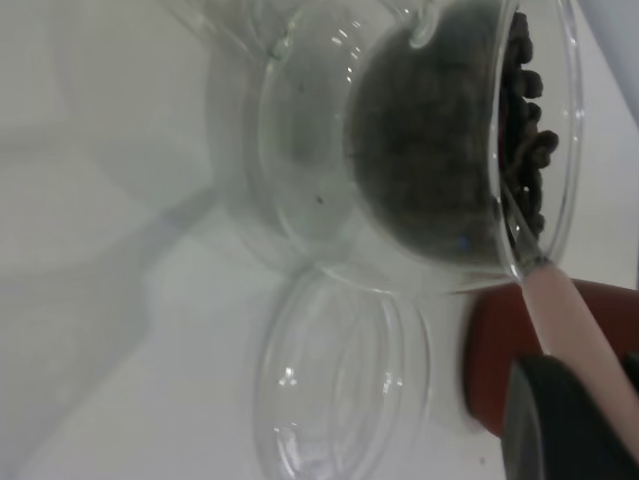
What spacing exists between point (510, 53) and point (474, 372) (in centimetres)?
20.1

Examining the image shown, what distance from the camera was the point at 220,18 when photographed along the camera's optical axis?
0.200 meters

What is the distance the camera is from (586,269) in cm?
61.0

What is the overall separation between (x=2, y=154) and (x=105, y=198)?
28mm

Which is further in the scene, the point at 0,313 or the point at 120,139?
the point at 120,139

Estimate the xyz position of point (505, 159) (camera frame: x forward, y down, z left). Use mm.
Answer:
(204, -24, -55)

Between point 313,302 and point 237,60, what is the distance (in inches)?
3.46

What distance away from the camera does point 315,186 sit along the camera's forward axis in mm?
239

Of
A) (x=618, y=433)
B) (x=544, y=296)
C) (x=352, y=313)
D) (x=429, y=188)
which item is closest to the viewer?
(x=618, y=433)

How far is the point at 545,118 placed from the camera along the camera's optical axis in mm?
229

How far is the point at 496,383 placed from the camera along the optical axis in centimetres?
35.0

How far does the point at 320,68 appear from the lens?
236 millimetres

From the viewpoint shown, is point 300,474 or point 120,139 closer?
point 120,139

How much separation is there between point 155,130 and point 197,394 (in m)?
0.075

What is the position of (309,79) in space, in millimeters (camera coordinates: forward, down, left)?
(232, -54, 3)

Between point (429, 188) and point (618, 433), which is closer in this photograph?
point (618, 433)

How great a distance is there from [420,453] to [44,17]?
255 millimetres

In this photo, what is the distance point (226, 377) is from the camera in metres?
0.208

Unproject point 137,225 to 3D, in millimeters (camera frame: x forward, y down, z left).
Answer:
(178, -4, 47)

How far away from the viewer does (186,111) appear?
190 millimetres

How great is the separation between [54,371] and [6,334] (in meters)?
0.016

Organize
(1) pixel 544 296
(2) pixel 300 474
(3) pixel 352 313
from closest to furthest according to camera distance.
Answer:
1. (1) pixel 544 296
2. (2) pixel 300 474
3. (3) pixel 352 313

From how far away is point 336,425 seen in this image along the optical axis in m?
0.261
